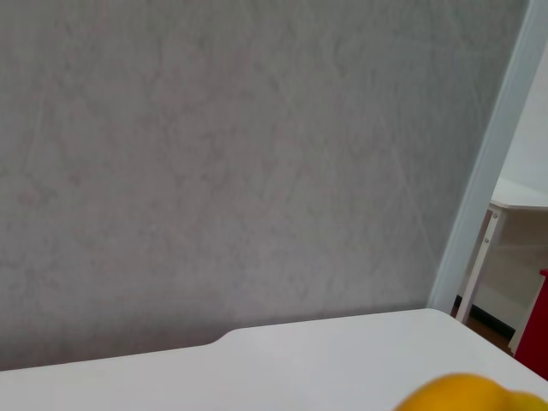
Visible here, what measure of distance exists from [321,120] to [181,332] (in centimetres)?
30.8

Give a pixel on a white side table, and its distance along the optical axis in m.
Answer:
[518,201], 1.778 m

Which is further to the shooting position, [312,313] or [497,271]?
[497,271]

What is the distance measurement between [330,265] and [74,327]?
1.097 feet

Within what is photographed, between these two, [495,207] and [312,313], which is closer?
[312,313]

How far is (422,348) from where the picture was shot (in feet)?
2.356

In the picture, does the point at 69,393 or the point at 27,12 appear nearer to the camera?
the point at 27,12

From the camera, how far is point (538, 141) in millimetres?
2016

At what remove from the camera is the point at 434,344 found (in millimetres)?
736

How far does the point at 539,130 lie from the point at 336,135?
1682 millimetres

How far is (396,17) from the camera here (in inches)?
24.20

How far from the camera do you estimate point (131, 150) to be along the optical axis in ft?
1.716

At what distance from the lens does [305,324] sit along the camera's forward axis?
0.713 metres

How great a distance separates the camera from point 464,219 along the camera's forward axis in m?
0.823

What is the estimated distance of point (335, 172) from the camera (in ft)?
2.164

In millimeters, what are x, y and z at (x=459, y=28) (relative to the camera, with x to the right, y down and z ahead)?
(242, -228, 668)

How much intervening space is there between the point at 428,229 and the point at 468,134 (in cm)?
15.0

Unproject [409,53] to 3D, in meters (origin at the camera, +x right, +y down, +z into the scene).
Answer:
(0.174, -0.190, 0.645)
